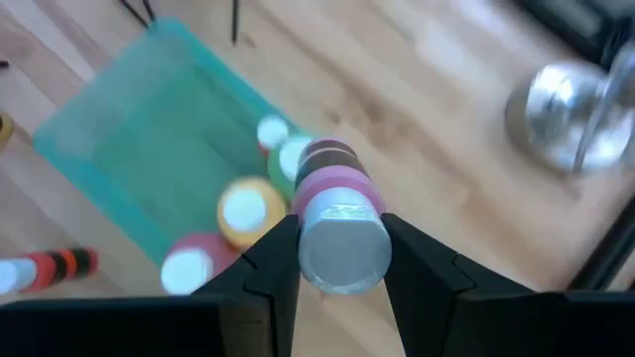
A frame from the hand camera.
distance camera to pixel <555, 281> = 14.5 inches
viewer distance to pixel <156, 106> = 15.1 inches
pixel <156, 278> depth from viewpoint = 13.9 inches
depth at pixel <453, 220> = 14.8 inches
